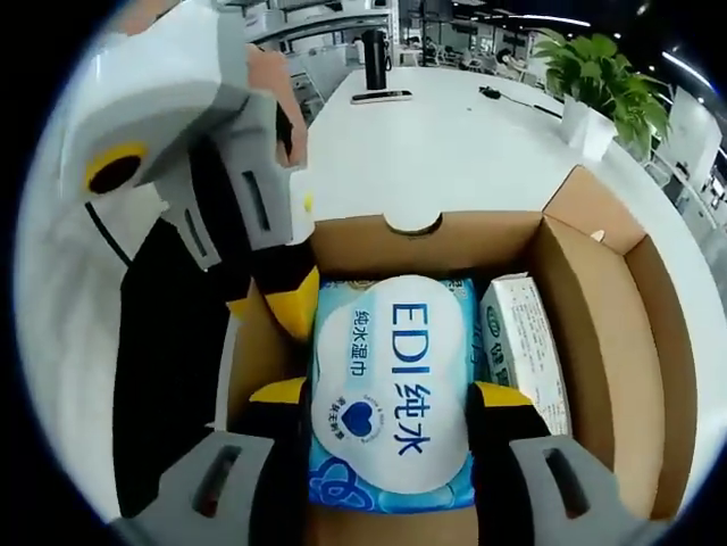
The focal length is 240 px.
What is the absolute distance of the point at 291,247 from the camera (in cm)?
9.6

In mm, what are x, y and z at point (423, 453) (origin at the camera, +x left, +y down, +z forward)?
(-18, 74, 81)

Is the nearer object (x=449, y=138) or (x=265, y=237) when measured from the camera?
(x=265, y=237)

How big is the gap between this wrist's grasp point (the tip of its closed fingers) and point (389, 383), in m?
0.030

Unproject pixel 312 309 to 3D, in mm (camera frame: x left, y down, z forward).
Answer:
(37, 16, 123)

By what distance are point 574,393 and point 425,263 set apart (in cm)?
11.1

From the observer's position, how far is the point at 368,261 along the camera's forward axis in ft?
0.436

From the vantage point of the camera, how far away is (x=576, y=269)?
0.093 metres

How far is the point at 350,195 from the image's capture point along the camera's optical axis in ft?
0.859

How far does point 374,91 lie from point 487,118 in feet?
1.014

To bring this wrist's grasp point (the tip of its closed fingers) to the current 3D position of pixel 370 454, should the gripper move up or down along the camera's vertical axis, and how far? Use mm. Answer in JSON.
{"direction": "down", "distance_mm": 20}

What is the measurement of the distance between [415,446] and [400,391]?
0.086 ft

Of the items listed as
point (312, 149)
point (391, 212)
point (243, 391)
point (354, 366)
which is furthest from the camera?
point (312, 149)

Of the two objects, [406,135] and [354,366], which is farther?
[406,135]

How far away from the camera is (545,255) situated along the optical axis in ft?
0.364

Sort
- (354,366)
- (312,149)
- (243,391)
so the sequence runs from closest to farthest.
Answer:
(243,391) → (354,366) → (312,149)

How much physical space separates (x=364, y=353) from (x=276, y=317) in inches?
1.98

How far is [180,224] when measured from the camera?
8.9 centimetres

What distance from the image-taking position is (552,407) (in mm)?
81

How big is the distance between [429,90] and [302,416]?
0.757 m

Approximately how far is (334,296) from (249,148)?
0.285 feet

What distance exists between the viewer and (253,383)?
0.091 meters

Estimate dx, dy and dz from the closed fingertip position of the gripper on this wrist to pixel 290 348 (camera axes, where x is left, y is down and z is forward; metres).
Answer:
(0.065, -0.015, 0.001)

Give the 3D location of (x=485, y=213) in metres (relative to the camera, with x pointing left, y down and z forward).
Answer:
(-0.053, -0.034, 0.113)

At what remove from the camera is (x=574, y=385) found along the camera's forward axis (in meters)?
0.081

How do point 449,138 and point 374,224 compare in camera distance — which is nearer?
point 374,224

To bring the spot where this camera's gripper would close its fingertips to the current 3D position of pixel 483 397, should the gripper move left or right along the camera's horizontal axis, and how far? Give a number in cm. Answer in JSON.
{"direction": "right", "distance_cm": 3.2}
